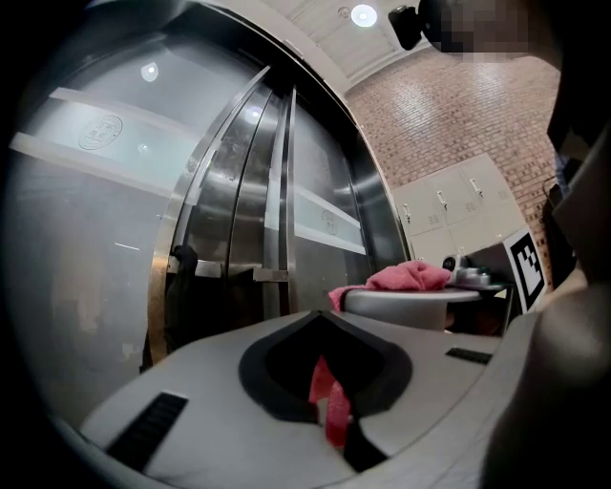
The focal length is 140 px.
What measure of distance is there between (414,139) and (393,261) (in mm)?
1668

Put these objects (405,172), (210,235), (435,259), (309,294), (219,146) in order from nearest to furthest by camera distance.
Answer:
(210,235), (219,146), (309,294), (435,259), (405,172)

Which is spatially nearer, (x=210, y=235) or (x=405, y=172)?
(x=210, y=235)

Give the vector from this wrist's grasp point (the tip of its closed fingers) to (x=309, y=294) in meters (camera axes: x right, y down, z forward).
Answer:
(-0.012, 0.135, 0.378)

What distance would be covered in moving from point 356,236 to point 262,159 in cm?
69.9

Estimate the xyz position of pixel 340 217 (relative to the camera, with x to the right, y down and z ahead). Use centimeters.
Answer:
(16.9, -13.8, 81.2)

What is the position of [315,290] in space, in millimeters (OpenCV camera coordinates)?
(17, 184, 515)

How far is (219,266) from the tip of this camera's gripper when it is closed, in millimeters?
189

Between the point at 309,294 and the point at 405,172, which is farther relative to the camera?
the point at 405,172

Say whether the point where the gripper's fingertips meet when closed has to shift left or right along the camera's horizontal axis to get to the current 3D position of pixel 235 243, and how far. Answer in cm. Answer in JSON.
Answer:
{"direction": "left", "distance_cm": 19.1}

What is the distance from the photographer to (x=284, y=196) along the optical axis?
39.8cm

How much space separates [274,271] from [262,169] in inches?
14.09

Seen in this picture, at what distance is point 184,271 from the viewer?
154 mm

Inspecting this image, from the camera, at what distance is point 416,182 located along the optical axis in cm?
96.5

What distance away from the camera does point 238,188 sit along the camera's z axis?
0.36 metres

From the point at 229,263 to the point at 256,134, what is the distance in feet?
1.63

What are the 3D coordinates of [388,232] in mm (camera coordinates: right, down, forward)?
(531, -60, 922)

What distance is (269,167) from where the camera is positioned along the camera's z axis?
1.566 ft

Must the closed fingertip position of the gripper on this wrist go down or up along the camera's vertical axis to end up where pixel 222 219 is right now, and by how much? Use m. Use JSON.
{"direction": "up", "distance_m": 0.107}

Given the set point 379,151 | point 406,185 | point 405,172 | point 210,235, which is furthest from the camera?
point 379,151

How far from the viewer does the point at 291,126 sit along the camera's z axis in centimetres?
52.7

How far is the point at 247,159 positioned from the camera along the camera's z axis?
410mm

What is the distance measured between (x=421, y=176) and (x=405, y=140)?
0.60 meters

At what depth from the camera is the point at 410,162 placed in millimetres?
1379

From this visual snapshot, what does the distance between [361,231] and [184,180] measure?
3.199 ft

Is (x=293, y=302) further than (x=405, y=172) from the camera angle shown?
No

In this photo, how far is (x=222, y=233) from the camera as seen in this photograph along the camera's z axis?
0.31 meters
